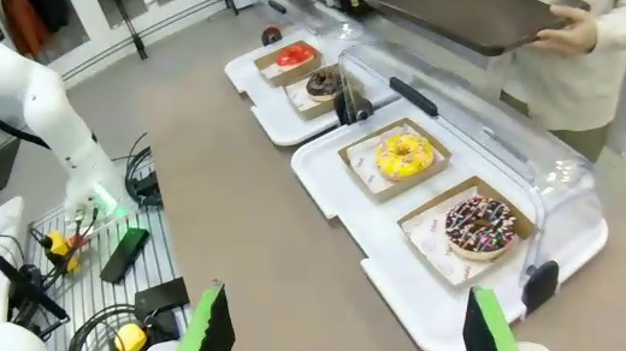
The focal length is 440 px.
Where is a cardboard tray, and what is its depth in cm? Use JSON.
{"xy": [395, 189], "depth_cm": 65.9}
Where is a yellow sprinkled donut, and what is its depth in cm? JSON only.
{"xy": [403, 155], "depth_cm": 68.4}
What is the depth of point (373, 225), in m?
0.636
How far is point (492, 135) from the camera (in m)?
0.449
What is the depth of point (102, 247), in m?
0.974
